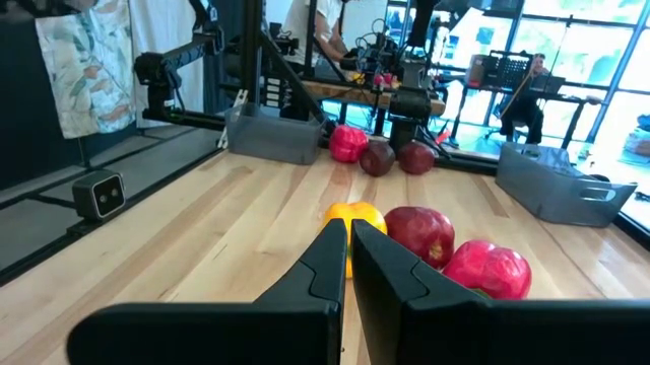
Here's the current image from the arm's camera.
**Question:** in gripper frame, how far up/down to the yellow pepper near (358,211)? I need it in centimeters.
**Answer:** 9.5 cm down

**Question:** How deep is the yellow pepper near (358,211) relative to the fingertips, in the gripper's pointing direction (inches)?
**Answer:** 8.7 in

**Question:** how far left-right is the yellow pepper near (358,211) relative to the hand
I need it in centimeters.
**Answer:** 2.7 cm right

